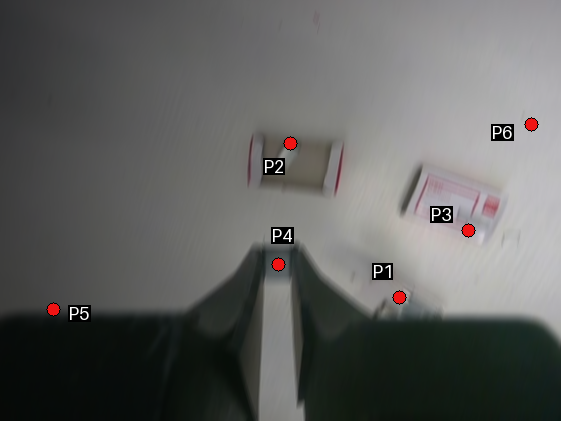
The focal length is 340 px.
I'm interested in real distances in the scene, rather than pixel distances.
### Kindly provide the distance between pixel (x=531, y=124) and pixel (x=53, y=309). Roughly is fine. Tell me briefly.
Looks like 18 inches.

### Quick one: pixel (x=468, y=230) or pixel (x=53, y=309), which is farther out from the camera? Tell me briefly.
Pixel (x=53, y=309), I'd say.

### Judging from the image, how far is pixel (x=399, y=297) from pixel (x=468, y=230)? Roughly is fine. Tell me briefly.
The distance is about 3 inches.

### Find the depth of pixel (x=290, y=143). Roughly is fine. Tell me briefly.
Estimated at 11 inches.

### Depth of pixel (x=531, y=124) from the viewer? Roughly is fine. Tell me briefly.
Close to 10 inches.

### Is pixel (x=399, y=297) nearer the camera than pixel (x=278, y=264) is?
no

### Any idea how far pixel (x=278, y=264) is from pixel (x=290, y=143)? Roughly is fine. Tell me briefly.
6 inches

